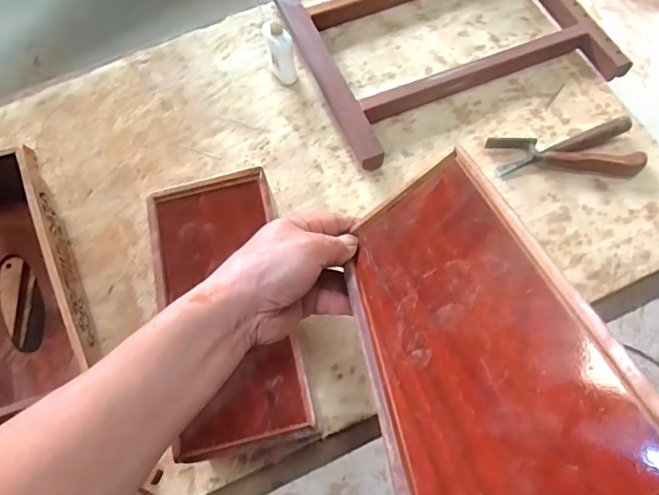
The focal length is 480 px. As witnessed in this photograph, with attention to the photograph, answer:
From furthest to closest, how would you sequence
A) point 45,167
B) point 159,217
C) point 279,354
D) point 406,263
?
point 45,167 → point 159,217 → point 279,354 → point 406,263

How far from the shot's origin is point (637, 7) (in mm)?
1708

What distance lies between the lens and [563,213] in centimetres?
57.7

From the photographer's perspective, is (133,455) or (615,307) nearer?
(133,455)

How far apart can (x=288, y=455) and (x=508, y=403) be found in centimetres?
32.8

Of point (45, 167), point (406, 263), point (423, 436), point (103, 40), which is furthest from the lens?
point (103, 40)

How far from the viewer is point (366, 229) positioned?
1.284ft

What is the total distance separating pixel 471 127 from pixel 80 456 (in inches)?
22.09

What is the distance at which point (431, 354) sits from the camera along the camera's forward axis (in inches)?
10.80

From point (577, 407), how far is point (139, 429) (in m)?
0.23

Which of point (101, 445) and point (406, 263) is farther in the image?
point (406, 263)

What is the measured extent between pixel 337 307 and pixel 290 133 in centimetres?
32.2

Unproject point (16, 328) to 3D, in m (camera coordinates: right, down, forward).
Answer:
(-0.344, 0.089, 0.529)

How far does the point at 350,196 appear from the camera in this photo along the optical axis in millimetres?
598

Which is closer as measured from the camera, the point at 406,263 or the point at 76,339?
the point at 406,263

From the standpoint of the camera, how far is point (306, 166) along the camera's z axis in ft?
2.01

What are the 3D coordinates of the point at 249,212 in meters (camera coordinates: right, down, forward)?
(-0.081, -0.035, 0.484)

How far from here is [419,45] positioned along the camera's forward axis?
0.68 meters

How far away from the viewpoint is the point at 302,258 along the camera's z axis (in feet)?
1.07

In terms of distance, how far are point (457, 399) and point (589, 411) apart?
0.06 metres

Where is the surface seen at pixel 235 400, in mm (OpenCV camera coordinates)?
(-81, 132, 417)

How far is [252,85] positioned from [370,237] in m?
0.38

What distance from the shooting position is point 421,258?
1.060 feet
